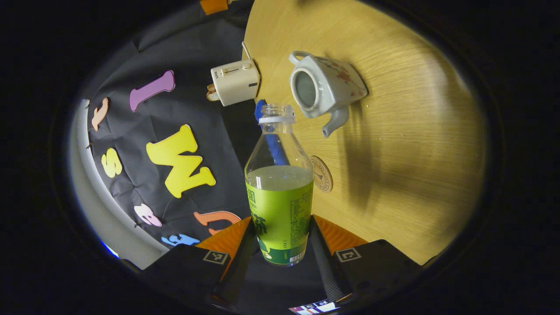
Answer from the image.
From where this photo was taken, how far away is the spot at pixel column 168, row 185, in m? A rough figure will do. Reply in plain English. The range from the camera to the spot at pixel column 168, row 185 is 0.54 m.
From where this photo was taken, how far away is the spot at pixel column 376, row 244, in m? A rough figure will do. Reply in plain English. The range from the camera to the spot at pixel column 376, row 244 is 0.06 m.
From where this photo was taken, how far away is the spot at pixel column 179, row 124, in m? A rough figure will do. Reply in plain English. The range from the camera to the spot at pixel column 179, row 124 is 0.48 m.
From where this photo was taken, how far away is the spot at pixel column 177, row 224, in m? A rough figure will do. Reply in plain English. The range from the camera to the spot at pixel column 177, row 224 is 0.62 m.
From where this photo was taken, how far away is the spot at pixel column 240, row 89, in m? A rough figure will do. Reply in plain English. The range from the camera to the spot at pixel column 240, row 89 is 0.39 m.
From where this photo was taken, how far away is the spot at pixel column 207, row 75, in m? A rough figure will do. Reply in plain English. The range from the camera to the spot at pixel column 207, row 75 is 0.48 m.
